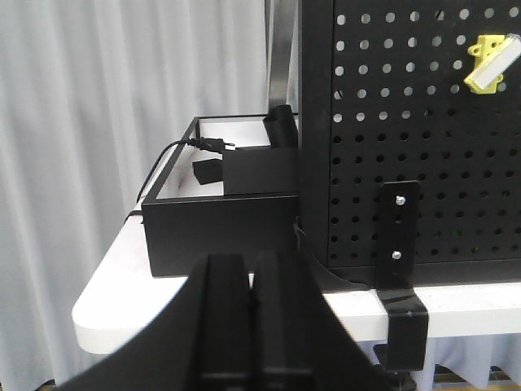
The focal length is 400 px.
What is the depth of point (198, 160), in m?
0.580
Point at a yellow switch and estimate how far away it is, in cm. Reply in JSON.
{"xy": [490, 61], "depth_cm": 25.9}
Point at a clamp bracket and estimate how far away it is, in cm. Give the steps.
Pixel: (399, 236)
Opposite edges: (393, 182), (406, 371)
Apparent size = √((406 - 393)² + (371 - 182)²) = 189 px
Actual size ≈ 14.7 cm
Depth = focal length · actual size / apparent size = 400 · 14.7 / 189 = 31.1 cm
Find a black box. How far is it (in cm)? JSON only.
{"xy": [221, 221], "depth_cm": 34.5}
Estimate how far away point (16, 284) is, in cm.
118.6
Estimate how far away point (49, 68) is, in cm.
97.0
